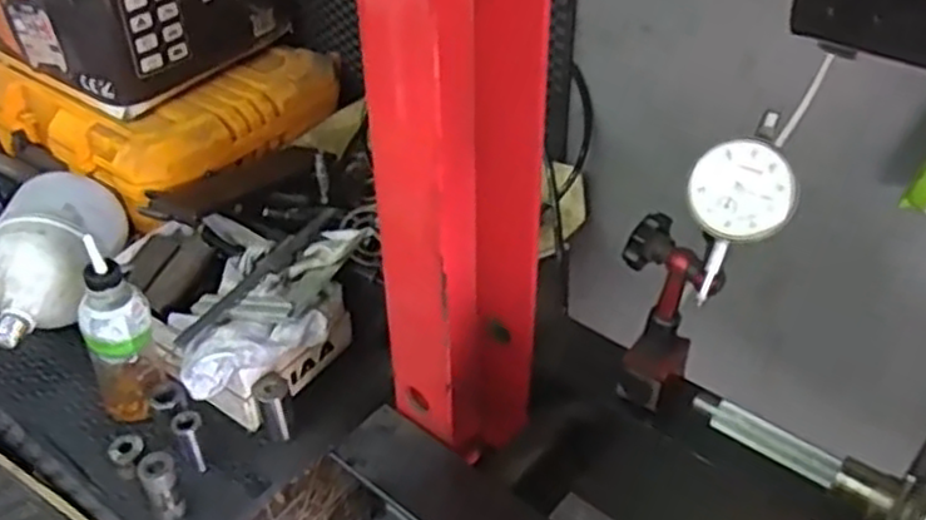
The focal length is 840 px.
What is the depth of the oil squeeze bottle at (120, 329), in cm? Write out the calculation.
Edges: (91, 235), (127, 424)
Real size ≈ 16.5 cm
Apparent size = √((127 - 91)² + (424 - 235)²) = 192 px
Distance = focal length · real size / apparent size = 840 · 16.5 / 192 = 72.2 cm
